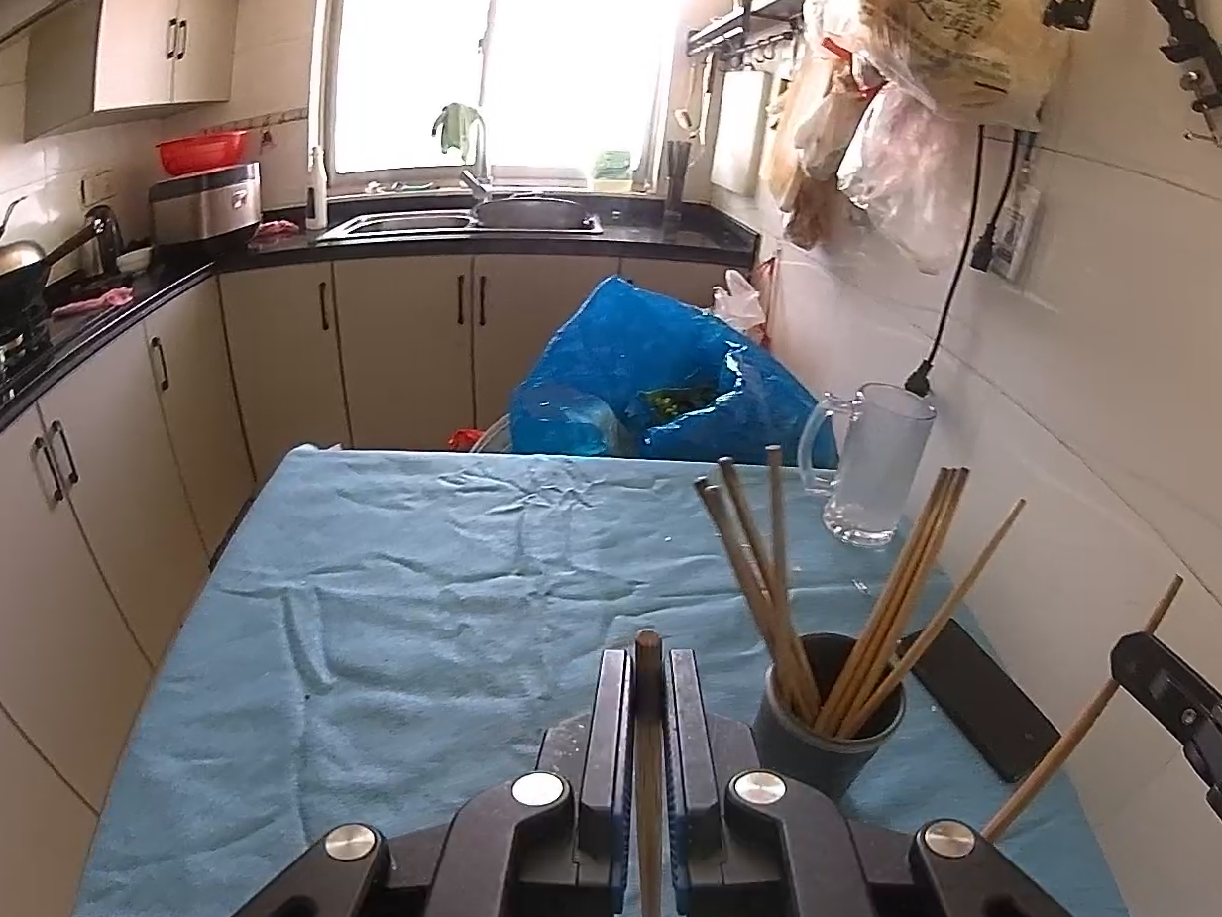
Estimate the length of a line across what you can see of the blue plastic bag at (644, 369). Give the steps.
Actual span ≈ 38.1 cm
Endpoints: (536, 364), (793, 376)
Span in the image = √((793 − 536)² + (376 − 364)²) = 257 px
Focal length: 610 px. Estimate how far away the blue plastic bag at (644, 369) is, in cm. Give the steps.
Distance = focal length × actual span ÷ span in the image = 610 × 38.1 ÷ 257 = 90.4 cm
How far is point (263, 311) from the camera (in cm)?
132.6
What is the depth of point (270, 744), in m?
0.330
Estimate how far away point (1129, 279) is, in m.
0.416
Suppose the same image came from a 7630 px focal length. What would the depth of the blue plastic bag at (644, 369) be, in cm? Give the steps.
Distance = focal length × actual span ÷ span in the image = 7630 × 38.1 ÷ 257 = 1131.1 cm
